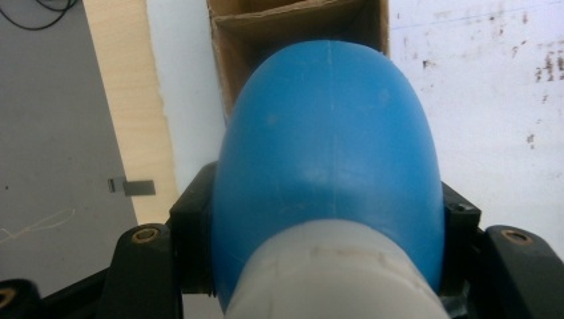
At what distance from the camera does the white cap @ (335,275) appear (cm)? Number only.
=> 5.1
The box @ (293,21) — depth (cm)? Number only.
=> 18.7
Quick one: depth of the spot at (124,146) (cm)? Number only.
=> 38.8
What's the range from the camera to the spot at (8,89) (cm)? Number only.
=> 109.3
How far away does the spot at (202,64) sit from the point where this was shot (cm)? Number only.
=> 34.1
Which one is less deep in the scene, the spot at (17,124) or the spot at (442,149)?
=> spot at (442,149)
